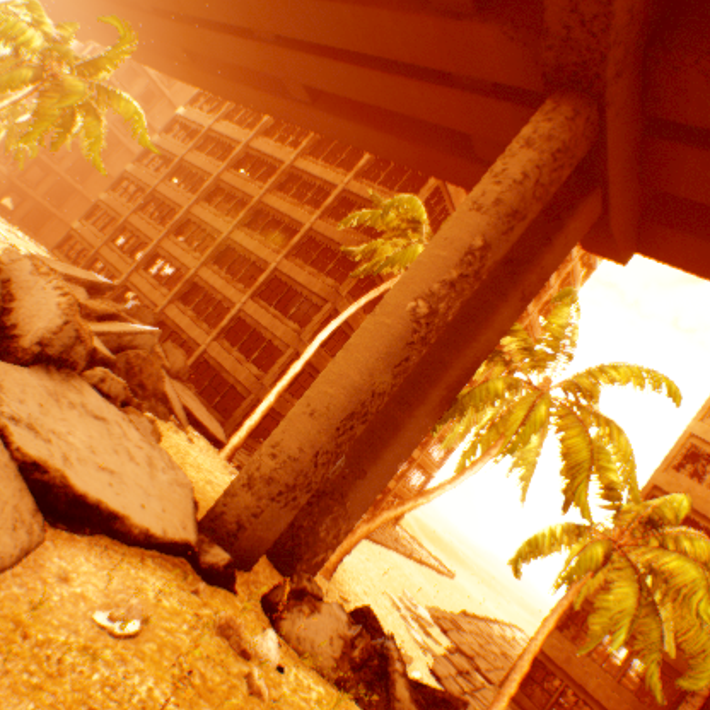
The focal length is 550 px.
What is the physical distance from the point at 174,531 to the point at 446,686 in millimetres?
13384

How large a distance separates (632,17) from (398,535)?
39193 mm

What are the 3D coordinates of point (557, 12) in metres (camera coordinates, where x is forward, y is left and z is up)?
(11.92, -4.42, 7.49)

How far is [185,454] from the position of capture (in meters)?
16.5

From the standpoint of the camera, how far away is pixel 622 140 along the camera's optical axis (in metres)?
14.2

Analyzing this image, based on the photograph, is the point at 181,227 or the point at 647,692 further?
the point at 181,227

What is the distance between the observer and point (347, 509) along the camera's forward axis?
1413 cm

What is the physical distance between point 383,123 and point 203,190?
16.3 meters

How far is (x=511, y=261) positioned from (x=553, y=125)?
362cm

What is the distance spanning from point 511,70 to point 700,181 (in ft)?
20.0

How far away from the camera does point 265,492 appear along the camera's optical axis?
1160cm

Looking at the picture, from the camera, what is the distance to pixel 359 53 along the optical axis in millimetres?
20454

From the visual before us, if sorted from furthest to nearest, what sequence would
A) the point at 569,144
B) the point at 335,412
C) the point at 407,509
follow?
the point at 407,509, the point at 569,144, the point at 335,412

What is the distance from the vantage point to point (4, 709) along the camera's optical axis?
498 centimetres

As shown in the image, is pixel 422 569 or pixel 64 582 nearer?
pixel 64 582

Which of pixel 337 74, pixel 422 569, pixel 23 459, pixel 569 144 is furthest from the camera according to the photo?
pixel 422 569

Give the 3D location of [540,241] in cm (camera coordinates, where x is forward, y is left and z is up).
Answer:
(1495, -506, 311)

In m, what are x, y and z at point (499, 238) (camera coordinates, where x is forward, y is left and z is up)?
(12.75, -3.36, 2.73)

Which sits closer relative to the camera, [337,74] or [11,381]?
[11,381]

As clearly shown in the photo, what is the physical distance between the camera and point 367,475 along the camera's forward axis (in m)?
14.1

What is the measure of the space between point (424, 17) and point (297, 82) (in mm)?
10872

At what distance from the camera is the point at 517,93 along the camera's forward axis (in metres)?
17.1

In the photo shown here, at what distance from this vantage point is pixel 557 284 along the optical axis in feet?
150
